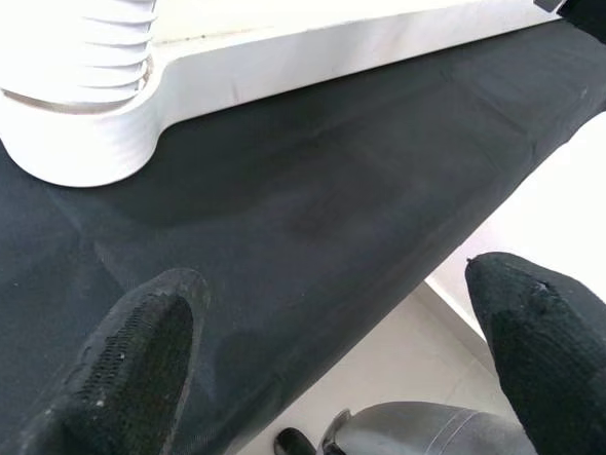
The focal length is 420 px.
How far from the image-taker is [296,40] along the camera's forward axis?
217 mm

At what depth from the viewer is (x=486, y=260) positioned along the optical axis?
0.094m

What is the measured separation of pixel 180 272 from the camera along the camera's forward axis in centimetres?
9.5

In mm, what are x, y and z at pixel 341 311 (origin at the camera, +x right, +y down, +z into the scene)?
(17, 36, 181)

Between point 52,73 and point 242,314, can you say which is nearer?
point 52,73

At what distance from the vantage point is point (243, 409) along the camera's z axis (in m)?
0.146

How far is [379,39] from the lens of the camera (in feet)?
0.881

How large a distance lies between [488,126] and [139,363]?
0.296 metres

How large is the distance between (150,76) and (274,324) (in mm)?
108

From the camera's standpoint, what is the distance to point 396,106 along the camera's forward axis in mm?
273

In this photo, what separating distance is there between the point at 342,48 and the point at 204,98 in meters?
0.095

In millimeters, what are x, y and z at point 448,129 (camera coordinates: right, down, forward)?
(97, -65, 279)

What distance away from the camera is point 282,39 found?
0.211 meters

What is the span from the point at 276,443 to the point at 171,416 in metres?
0.776

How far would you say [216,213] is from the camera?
0.181 meters

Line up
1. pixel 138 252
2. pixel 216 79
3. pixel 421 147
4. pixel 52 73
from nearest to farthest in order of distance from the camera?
pixel 52 73
pixel 138 252
pixel 216 79
pixel 421 147

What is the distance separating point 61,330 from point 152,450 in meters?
0.085

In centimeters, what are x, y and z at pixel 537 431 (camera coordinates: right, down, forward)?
(4.2, 3.6, 7.4)

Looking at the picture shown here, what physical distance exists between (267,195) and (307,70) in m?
0.089

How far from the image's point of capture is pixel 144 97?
0.527 feet

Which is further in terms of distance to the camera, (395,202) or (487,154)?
(487,154)

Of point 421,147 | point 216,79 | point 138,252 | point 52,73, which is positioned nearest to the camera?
point 52,73

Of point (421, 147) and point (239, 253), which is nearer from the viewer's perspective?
point (239, 253)
